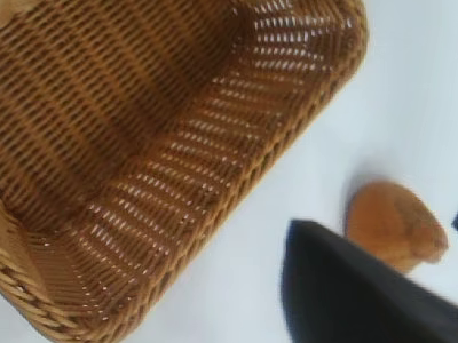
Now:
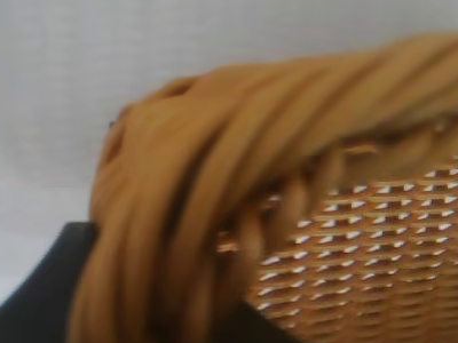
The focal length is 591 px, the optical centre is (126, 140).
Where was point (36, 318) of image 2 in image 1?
on the gripper
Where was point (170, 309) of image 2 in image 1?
on the gripper
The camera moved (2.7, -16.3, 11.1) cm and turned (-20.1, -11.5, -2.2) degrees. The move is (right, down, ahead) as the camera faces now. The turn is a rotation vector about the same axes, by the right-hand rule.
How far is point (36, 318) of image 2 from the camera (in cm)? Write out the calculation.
In image 1: it moves with the camera, so can't triangulate
Depth by eye ≈ 8.1 cm
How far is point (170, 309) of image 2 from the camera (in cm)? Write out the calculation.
In image 1: it moves with the camera, so can't triangulate
Depth by eye ≈ 8.5 cm
